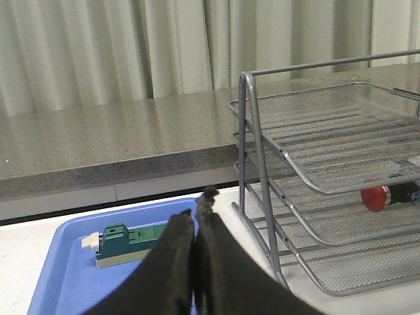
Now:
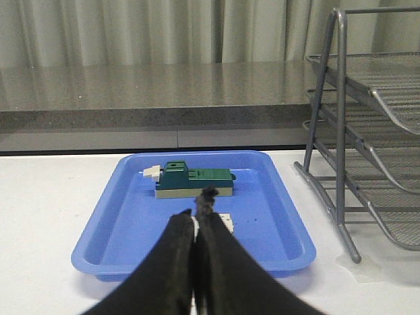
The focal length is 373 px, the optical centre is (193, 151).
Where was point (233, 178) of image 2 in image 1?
hidden
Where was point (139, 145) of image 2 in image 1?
[77, 204]
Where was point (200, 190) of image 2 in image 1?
[143, 251]
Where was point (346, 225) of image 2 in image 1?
[282, 269]
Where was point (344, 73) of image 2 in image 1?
[259, 132]
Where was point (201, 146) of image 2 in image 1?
[141, 195]
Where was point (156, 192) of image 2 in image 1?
[97, 262]
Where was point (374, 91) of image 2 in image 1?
[286, 154]
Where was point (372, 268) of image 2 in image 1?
hidden
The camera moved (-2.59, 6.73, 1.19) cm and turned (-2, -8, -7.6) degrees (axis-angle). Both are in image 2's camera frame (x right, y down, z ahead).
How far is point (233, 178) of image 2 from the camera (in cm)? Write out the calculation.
Same point in image 1: hidden, so can't triangulate
Depth by eye ≈ 58.3 cm
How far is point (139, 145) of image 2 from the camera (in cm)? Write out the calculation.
Same point in image 1: (77, 204)
Lens distortion: small
Without the rotation = (77, 204) rotated by (2, 8, 7.6) degrees = (127, 177)
Parallax in y = 177 − 145 = 32 px
Pixels from centre = 177 − 151 = 26 px
Depth = (focal length × move down − pixels from centre × move ahead) ÷ parallax = (373 × 6.73 − 26 × 1.19) ÷ 32 = (2510.29 − 30.94) ÷ 32 = 2479.35 ÷ 32 = 77.5 cm
